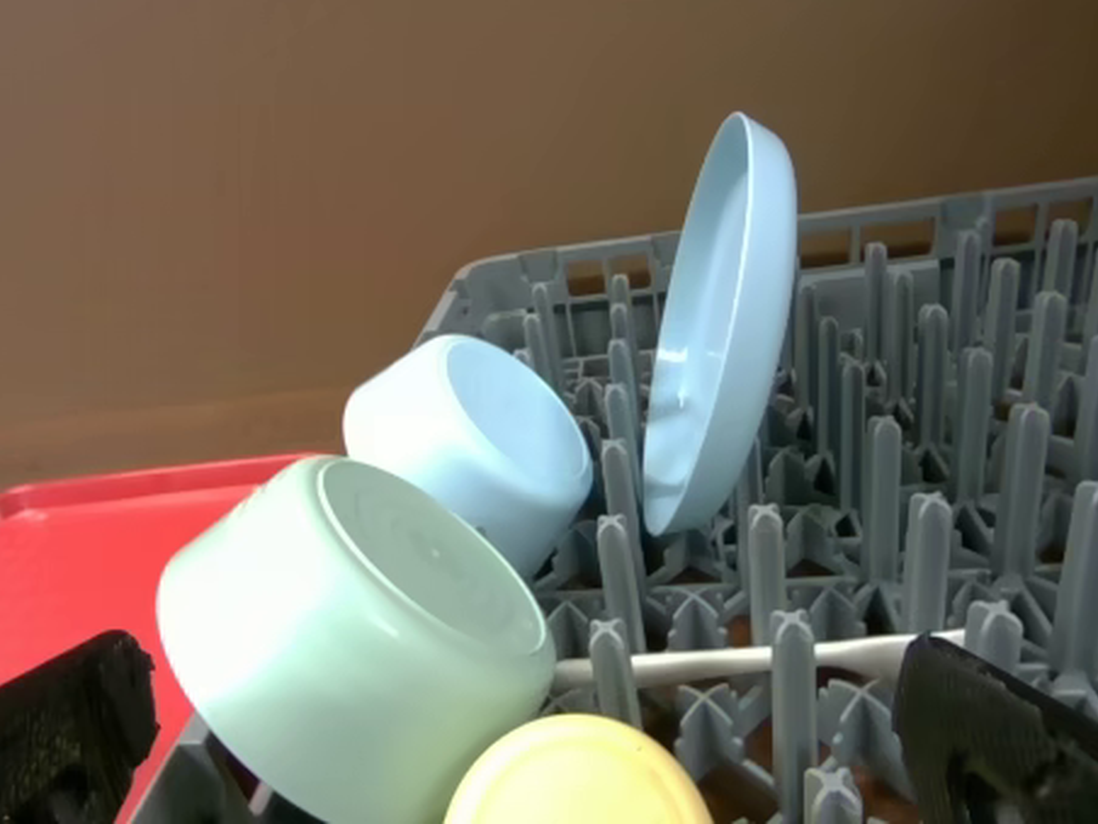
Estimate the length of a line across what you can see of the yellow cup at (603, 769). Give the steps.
True size ≈ 4.6 cm
Endpoints: (470, 769), (681, 769)
Size in pixels = 681 - 470 = 211 px
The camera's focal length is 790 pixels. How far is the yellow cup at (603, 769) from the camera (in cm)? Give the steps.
Distance = focal length × true size / size in pixels = 790 × 4.6 / 211 = 17.2 cm
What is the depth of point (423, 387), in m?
0.328
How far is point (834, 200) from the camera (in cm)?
55.2
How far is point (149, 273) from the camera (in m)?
0.628
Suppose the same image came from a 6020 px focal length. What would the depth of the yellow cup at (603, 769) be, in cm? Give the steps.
Distance = focal length × true size / size in pixels = 6020 × 4.6 / 211 = 131.2 cm
